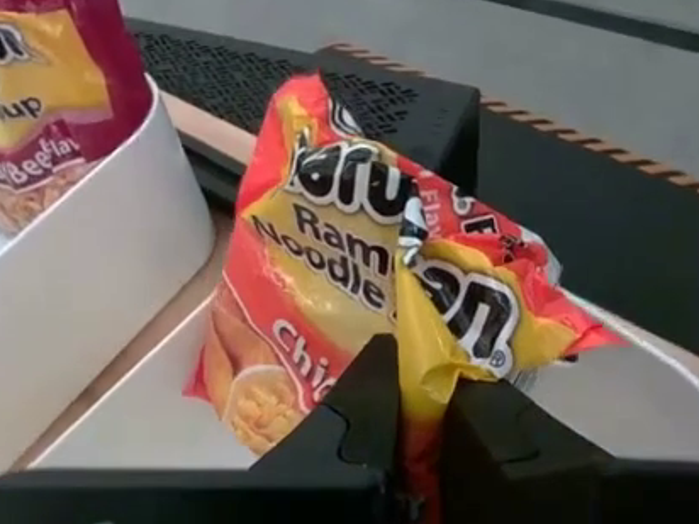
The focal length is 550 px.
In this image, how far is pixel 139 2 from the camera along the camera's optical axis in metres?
1.956

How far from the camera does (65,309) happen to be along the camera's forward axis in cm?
19.5

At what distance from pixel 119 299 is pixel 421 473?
16.4 centimetres

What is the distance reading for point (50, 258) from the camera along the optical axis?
0.178 meters

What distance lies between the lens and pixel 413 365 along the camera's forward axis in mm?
85

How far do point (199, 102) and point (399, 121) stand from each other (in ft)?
0.886

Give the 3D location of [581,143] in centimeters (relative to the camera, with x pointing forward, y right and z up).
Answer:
(125.5, 53.2, 27.3)

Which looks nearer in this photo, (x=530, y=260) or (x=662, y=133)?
(x=530, y=260)

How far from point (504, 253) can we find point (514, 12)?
5.464 feet

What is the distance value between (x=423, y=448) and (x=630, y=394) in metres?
0.063

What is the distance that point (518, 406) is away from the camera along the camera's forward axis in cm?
7.4

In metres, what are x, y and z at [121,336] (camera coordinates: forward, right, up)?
(0.226, -0.095, -0.031)

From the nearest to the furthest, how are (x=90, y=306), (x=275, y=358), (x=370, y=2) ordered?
(x=275, y=358) < (x=90, y=306) < (x=370, y=2)

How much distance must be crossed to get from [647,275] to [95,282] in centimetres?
109.0

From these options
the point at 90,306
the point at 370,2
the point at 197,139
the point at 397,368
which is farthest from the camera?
the point at 370,2

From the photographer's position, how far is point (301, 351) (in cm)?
13.1

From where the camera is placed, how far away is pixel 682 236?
108.7 cm

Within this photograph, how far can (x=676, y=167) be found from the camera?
1.191 m

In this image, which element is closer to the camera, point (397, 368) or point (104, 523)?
point (104, 523)

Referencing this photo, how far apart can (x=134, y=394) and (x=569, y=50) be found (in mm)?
1543

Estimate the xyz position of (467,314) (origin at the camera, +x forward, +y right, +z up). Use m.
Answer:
(0.091, 0.020, -0.009)

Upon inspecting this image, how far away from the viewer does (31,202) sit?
220 millimetres

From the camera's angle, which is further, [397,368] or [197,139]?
[197,139]
